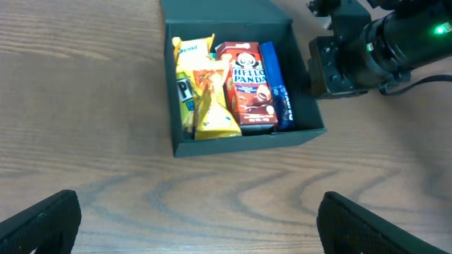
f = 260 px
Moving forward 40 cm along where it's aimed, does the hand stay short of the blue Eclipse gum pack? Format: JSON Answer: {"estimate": false}
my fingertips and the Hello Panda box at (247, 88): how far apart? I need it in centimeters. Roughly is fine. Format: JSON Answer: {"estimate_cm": 31}
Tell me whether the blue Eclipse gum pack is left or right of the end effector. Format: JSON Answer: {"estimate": "right"}
